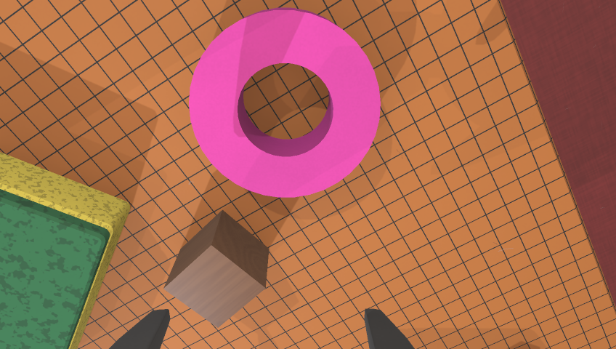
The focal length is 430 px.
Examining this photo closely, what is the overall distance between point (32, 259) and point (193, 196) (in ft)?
0.196

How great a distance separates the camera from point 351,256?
189mm

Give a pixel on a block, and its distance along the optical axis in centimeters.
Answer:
(219, 270), 15.7 centimeters

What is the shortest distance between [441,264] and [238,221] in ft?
0.303

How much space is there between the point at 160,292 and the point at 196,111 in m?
0.095

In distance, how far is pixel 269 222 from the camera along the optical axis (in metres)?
0.181

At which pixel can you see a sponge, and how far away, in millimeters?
[51,254], 151 millimeters

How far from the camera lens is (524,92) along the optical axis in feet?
0.534

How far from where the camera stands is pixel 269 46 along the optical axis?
0.441 ft

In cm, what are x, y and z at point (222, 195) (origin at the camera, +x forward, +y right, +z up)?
(17.5, -3.5, -0.8)

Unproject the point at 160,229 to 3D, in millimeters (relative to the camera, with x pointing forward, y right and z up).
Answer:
(180, -62, -23)

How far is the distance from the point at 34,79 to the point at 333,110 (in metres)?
0.108

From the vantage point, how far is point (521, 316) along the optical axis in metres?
0.206

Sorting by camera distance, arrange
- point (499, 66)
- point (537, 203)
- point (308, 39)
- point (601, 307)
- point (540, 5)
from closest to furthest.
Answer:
1. point (308, 39)
2. point (499, 66)
3. point (537, 203)
4. point (601, 307)
5. point (540, 5)

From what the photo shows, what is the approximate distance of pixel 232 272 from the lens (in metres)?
0.158

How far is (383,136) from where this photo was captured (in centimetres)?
16.8

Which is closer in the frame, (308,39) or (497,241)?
(308,39)

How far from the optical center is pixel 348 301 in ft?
0.653
